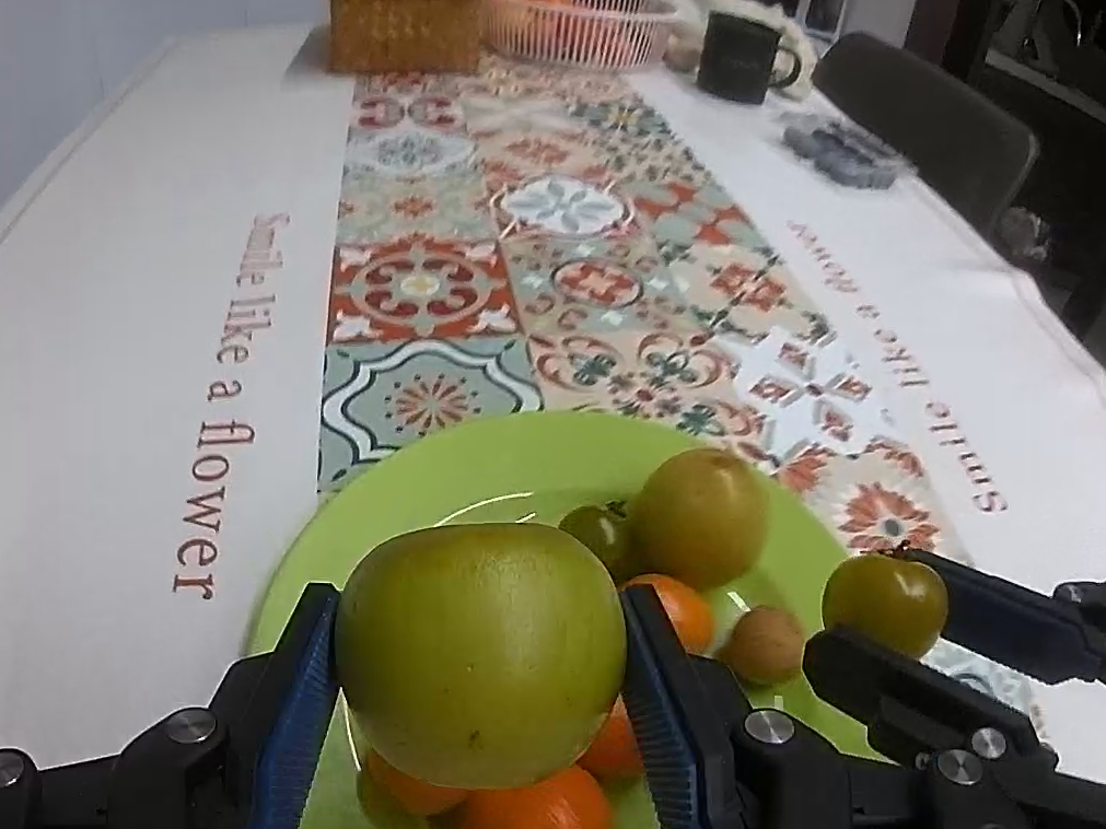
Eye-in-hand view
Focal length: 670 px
Report the depth value at the wicker box at pixel [397, 13].
Options: 178.5 in | 45.2 in | 89.9 in | 22.8 in
22.8 in
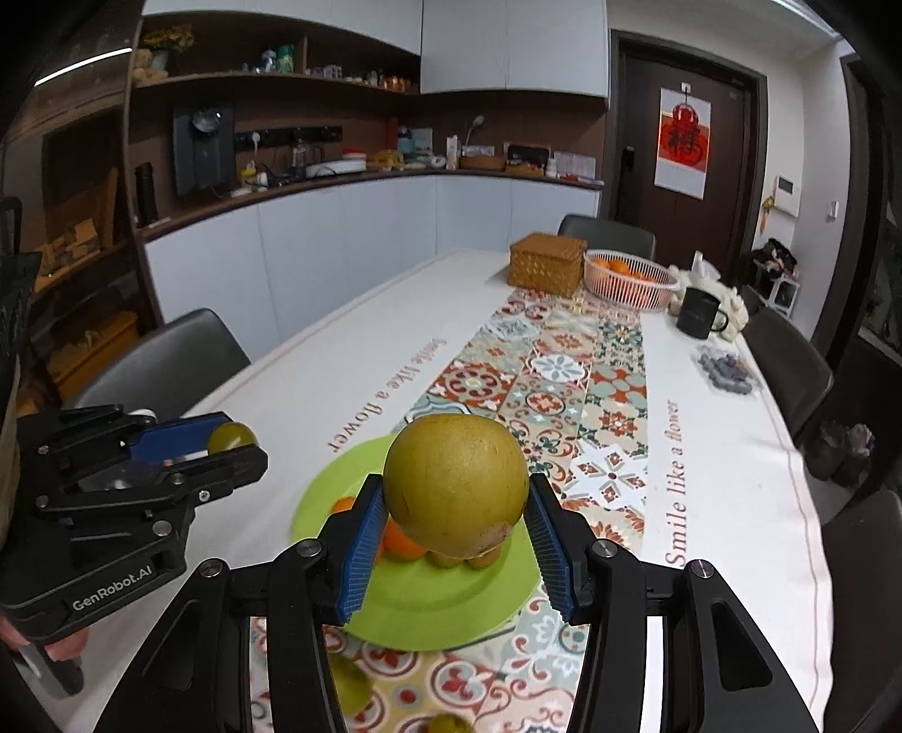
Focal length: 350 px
Report the depth value at the patterned runner at pixel [552, 367].
Options: 32.6 in | 87.0 in | 53.3 in | 20.0 in
20.0 in
